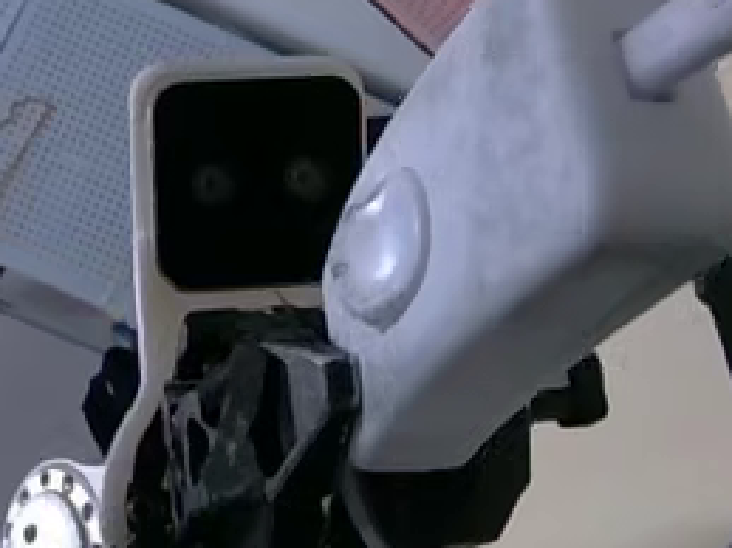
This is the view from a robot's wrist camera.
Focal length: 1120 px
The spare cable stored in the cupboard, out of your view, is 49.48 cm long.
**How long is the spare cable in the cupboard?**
The spare cable is 49.48 cm long.

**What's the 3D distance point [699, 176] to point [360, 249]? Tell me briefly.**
Around 34 mm.

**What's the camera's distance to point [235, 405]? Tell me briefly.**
Close to 155 mm.

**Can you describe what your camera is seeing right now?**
A large pale grey, smooth-sided object with a shiny rounded bump fills much of the right side of the view. Next to it is a light-coloured frame around a glossy black panel, with dark, angular parts below it. A panel with a grid of small holes is behind them at the upper left, and a pale surface shows at the lower right.

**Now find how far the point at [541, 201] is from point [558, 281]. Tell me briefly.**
Around 6 mm.

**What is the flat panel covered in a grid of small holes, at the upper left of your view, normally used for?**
Mounting or holding things in place

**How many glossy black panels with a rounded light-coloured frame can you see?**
There is one glossy black panel with a light-coloured frame.

